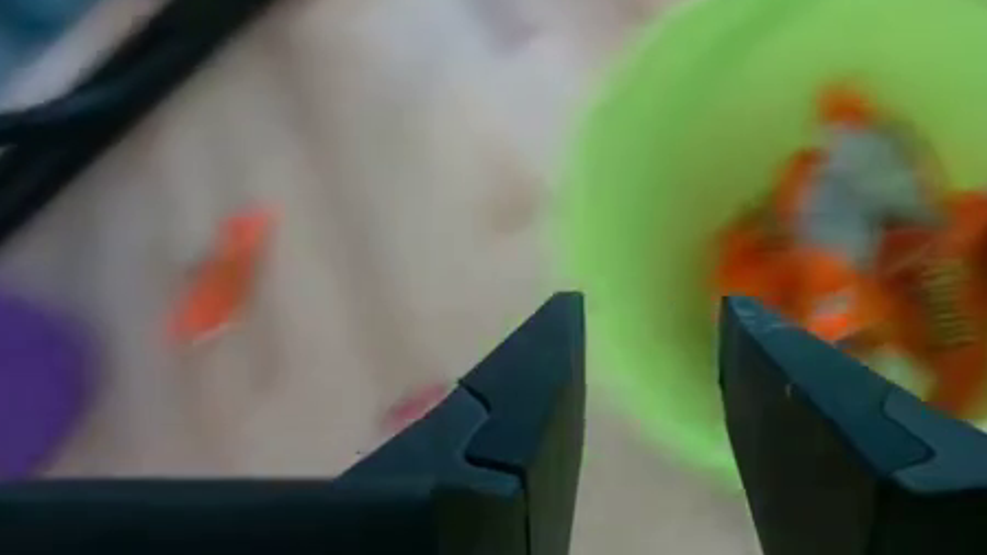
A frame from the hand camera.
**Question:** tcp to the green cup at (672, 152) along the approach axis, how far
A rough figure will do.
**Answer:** Approx. 15 cm.

